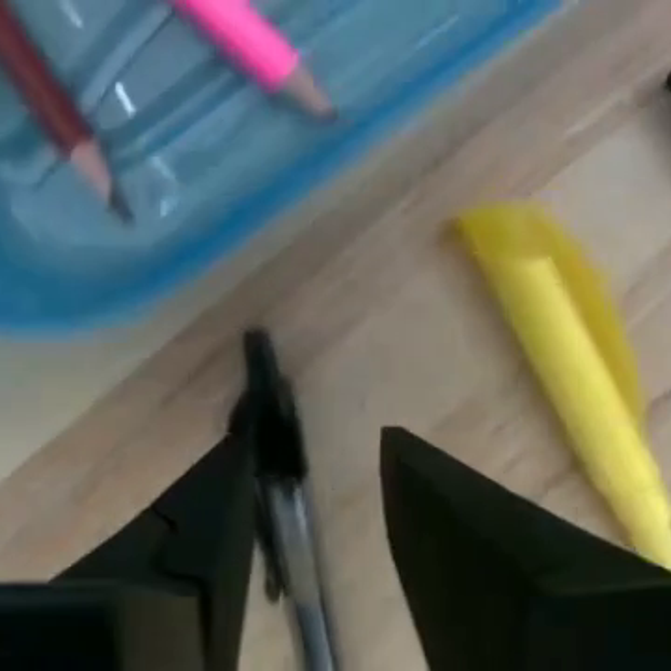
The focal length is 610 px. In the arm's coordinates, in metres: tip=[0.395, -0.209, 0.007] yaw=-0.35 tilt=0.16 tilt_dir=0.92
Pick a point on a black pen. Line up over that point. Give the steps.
Black pen: at (278, 474)
Going straight down, the gripper lands at: (308, 441)
Offset right in the image ≈ -0.006 m
Offset up in the image ≈ -0.007 m
Image right, in the arm's axes = (cos(yaw), sin(yaw)) = (cos(-0.35), sin(-0.35)) = (0.939, -0.343)
Image up, in the arm's axes = (-sin(yaw), cos(yaw)) = (0.343, 0.939)
Move = offset right * image right + offset up * image up = -0.006 * (0.939, -0.343) + (-0.007) * (0.343, 0.939) = (-0.008, -0.005) m
Target = tip + move = (0.395, -0.209) + (-0.008, -0.005) = (0.387, -0.214) m
Length of the move = sqrt((-0.008)^2 + (-0.005)^2) = 0.009 m
Already lined up (within 0.02 m)? 0.009 < 0.02, so yes
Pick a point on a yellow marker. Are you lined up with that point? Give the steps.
Yellow marker: at (578, 364)
Going straight down, the gripper lands at: (308, 441)
Offset right in the image ≈ 0.047 m
Offset up in the image ≈ 0.014 m
Image right, in the arm's axes = (cos(yaw), sin(yaw)) = (cos(-0.35), sin(-0.35)) = (0.939, -0.343)
Image up, in the arm's axes = (-sin(yaw), cos(yaw)) = (0.343, 0.939)
Move = offset right * image right + offset up * image up = 0.047 * (0.939, -0.343) + 0.014 * (0.343, 0.939) = (0.049, -0.003) m
Target = tip + move = (0.395, -0.209) + (0.049, -0.003) = (0.444, -0.212) m
Length of the move = sqrt(0.049^2 + (-0.003)^2) = 0.049 m
Lined up (within 0.02 m)? 0.049 >= 0.02, so no
